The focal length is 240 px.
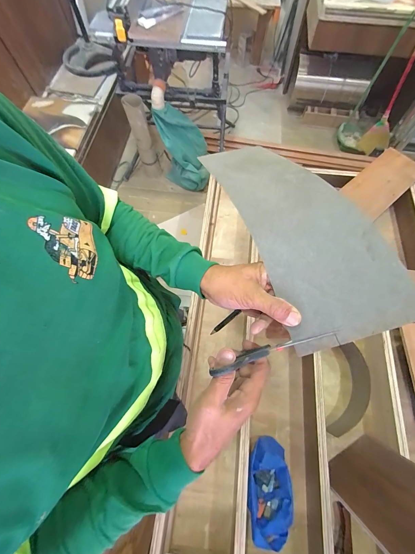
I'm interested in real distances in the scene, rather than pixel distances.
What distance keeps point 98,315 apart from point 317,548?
1.183m

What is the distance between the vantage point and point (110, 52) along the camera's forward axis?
65.95 inches

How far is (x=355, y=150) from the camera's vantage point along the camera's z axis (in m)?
1.778

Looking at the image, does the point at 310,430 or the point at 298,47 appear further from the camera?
the point at 298,47

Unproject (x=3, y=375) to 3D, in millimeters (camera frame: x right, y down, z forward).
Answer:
(-145, 70, 179)

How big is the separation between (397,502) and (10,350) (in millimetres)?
1039

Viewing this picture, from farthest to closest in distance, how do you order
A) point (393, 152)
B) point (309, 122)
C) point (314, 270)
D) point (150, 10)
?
point (309, 122), point (393, 152), point (150, 10), point (314, 270)

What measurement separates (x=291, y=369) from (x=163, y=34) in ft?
5.293

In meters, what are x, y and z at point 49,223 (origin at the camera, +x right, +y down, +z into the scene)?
(-0.144, -0.049, 0.224)

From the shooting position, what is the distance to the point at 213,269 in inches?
13.22

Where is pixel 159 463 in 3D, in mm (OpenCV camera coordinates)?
(-57, 227, 299)

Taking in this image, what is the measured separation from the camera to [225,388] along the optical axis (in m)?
0.282

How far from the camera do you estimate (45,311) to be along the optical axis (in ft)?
0.693

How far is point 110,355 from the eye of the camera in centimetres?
28.1

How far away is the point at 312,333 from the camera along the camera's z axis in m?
0.296

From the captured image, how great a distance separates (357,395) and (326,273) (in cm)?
96.2

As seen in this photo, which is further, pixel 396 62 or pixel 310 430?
pixel 396 62

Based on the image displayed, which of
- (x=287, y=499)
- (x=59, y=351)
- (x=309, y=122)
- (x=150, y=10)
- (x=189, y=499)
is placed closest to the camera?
(x=59, y=351)

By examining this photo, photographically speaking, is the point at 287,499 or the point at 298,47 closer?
the point at 287,499

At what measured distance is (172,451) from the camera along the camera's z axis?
0.994ft

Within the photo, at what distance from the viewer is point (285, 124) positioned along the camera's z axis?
6.590 ft

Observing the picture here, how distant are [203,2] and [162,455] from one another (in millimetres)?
1774

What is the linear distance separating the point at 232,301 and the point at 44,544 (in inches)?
12.96
